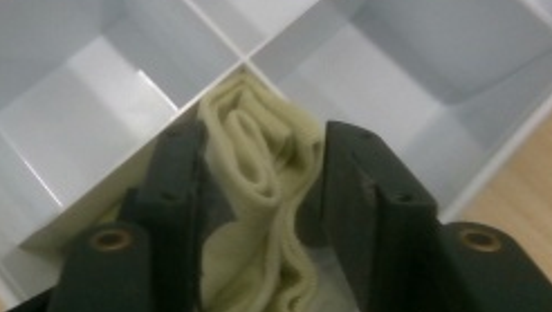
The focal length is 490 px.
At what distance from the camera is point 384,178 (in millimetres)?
80

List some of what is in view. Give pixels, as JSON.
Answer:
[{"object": "folded cream cloth", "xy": [250, 196]}]

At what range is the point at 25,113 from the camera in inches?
6.77

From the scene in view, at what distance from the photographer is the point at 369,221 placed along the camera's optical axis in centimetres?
7.8

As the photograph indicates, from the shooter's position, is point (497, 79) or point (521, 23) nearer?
point (521, 23)

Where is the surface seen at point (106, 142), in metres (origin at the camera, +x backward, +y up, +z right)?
(-0.175, 0.005, -0.063)

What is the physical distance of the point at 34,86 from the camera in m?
0.175

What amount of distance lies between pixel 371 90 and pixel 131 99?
0.094 m

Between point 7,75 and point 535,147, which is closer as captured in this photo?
point 7,75

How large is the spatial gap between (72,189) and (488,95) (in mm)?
154

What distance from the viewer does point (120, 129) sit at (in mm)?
177

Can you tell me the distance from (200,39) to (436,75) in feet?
0.332

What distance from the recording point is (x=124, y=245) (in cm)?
6.5

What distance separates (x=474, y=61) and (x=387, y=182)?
5.02 inches

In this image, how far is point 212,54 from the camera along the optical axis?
15.3cm

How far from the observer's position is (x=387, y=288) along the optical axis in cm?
7.7

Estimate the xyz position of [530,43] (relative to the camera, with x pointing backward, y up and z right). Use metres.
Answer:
(-0.167, 0.037, 0.082)

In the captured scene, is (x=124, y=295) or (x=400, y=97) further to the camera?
(x=400, y=97)
